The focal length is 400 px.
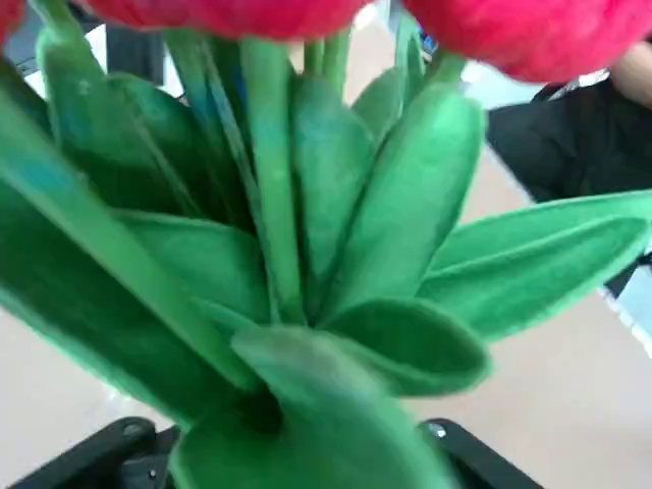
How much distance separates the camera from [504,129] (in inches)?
41.46

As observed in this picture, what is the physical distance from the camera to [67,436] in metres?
0.537

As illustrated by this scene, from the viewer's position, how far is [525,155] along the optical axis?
104.6 centimetres

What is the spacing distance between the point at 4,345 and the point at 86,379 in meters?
0.116

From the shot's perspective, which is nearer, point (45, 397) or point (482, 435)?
point (45, 397)

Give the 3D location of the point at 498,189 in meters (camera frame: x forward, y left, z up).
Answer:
(0.757, -0.327, 0.113)

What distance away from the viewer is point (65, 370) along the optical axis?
550mm

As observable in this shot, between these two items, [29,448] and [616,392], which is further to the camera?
[616,392]

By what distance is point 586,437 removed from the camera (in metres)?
0.702

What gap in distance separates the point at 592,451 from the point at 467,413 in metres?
0.255

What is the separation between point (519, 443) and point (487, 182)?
1.544ft

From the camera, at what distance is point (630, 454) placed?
71.4 cm

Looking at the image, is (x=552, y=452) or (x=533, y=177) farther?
(x=533, y=177)

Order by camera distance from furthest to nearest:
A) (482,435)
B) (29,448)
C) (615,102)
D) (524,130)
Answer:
(524,130)
(615,102)
(482,435)
(29,448)

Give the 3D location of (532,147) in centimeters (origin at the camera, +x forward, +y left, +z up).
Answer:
(104.3, -54.1, 27.1)

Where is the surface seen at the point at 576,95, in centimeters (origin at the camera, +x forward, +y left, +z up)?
(105.2, -66.5, 41.4)

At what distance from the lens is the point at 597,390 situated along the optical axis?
72.2 centimetres

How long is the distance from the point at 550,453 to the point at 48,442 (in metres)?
0.789

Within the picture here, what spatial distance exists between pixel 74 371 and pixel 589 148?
1.192m

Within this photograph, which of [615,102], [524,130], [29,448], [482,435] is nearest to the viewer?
[29,448]

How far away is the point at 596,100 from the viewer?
3.229 ft

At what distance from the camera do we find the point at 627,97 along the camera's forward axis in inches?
35.43

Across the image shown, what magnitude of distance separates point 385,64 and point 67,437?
798 mm
